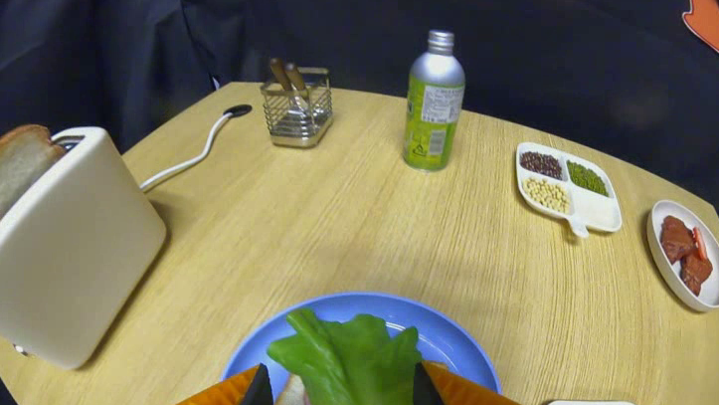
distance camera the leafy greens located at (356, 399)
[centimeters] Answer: 16.0 centimeters
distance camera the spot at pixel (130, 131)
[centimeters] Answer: 77.8 centimeters
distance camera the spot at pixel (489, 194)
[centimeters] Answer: 39.0 centimeters
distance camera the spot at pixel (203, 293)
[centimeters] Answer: 27.8 centimeters
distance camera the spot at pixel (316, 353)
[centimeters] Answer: 18.7 centimeters
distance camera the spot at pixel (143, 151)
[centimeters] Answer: 49.4 centimeters
